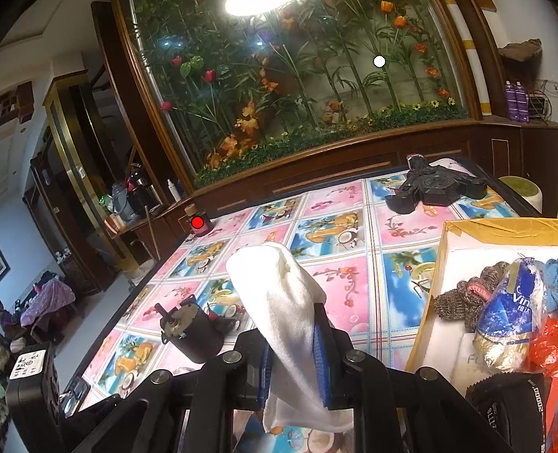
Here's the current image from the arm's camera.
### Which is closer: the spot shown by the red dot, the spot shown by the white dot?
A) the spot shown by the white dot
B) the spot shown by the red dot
B

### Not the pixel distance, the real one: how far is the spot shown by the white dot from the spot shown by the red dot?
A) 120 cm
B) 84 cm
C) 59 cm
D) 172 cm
A

